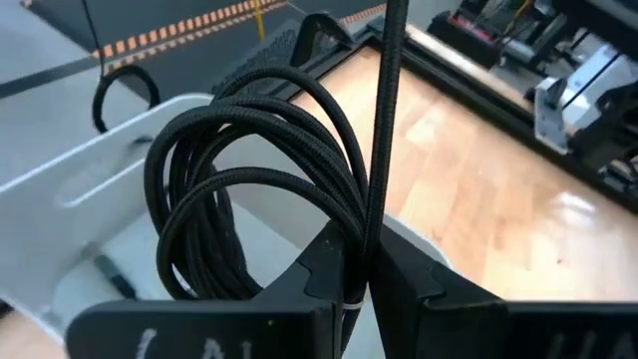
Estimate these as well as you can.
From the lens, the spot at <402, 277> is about 67 mm away.
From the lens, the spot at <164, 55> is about 1558 mm away.
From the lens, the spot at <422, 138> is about 385 mm away.
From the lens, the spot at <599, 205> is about 425 mm away.
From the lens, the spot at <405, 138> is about 375 mm away.
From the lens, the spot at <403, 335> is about 67 mm away.
